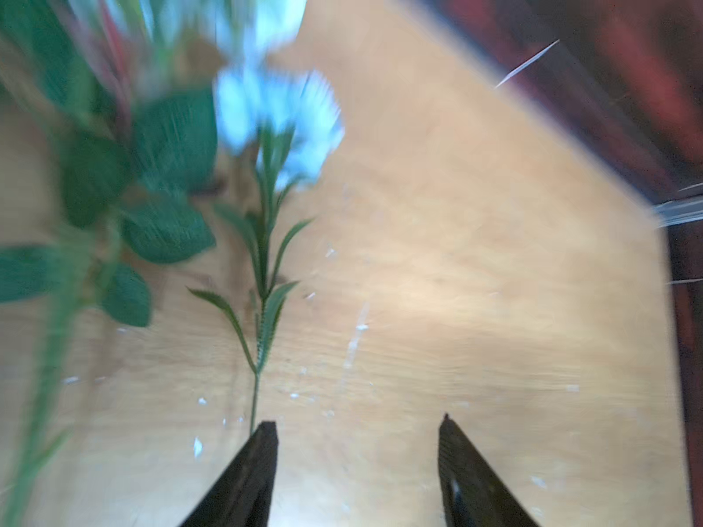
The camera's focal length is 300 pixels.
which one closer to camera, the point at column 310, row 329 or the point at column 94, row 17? the point at column 94, row 17
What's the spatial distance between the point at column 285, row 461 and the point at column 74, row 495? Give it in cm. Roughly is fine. about 9cm
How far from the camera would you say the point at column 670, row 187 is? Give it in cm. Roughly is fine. about 53cm
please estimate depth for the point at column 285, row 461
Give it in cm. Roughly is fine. about 17cm
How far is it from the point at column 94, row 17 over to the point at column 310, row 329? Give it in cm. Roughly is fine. about 17cm
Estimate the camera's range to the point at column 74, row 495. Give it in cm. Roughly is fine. about 13cm
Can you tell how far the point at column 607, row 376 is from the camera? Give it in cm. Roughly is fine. about 40cm
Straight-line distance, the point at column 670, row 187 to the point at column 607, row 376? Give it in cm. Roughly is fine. about 37cm
